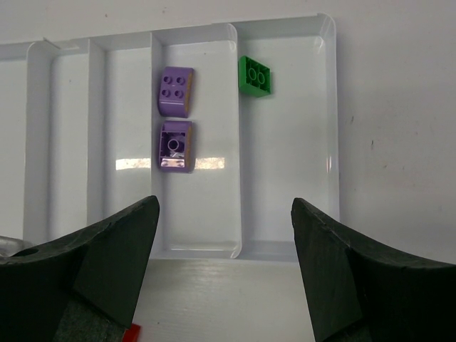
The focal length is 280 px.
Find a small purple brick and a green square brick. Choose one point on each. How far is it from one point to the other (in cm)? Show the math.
Small purple brick: pixel (176, 78), depth ≈ 33.0 cm
Green square brick: pixel (254, 74), depth ≈ 31.1 cm
Offset across the image ≈ 9.0 cm
Depth offset = 33.0 − 31.1 = 1.9 cm
Total distance = √(offset across the image² + depth offset²) = √(9.0² + 1.9²) = 9.2 cm
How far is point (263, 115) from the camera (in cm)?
33.9
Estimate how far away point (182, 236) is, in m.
0.341
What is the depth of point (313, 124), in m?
0.331
